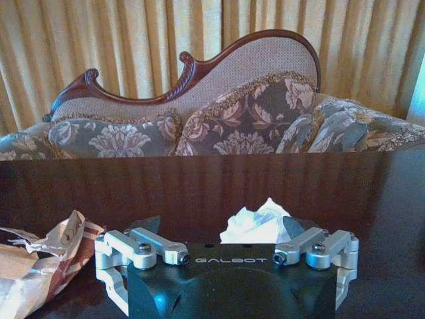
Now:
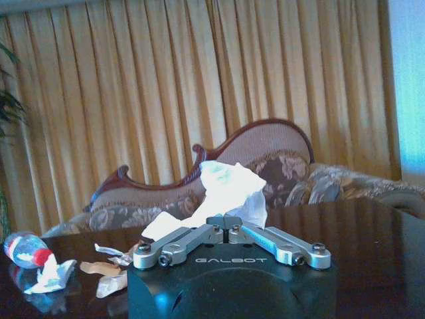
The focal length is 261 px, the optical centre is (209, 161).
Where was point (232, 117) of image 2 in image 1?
[231, 24]
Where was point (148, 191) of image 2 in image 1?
[122, 104]
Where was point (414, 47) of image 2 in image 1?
out of view
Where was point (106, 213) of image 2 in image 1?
[69, 126]
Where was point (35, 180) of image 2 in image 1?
out of view
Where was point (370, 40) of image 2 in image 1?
out of view
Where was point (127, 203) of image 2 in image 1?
[96, 117]
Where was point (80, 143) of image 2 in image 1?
[35, 32]
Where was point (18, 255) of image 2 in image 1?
out of view
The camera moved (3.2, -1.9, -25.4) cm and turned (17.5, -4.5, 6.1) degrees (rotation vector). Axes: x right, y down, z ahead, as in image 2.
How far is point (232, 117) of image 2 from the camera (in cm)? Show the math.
Match in image 1: (231, 24)
Lens distortion: small
Corrected for the turn = (231, 24) rotated by (-17.5, 4.5, -6.1) degrees = (239, 111)
Shift in x = 239 − 232 = 7 px, too small to triangulate
Estimated depth ≈ 239.0 cm
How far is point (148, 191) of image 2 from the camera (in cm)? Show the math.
Match in image 1: (122, 104)
Lens distortion: small
Corrected for the turn = (122, 104) rotated by (-17.5, 4.5, -6.1) degrees = (144, 193)
Shift in x = 144 − 148 = -4 px, too small to triangulate
Estimated depth ≈ 187.9 cm
